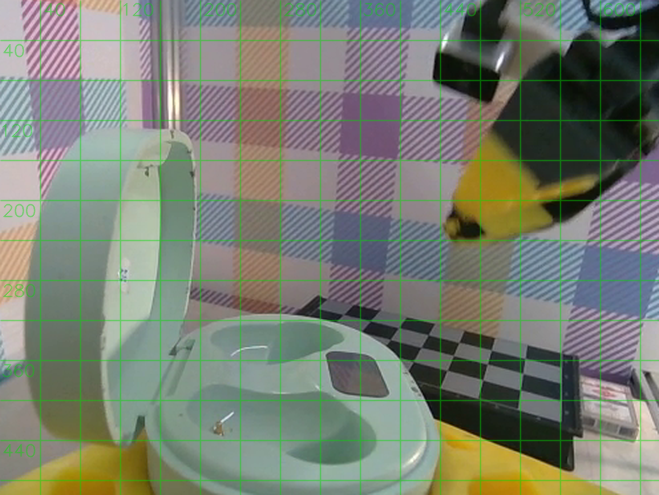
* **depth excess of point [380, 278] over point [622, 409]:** 21.6cm
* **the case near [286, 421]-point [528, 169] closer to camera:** the case near [286, 421]
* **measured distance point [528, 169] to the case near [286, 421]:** 19.9cm
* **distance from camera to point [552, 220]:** 32.0cm
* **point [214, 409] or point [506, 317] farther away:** point [506, 317]
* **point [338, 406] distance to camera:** 7.9cm
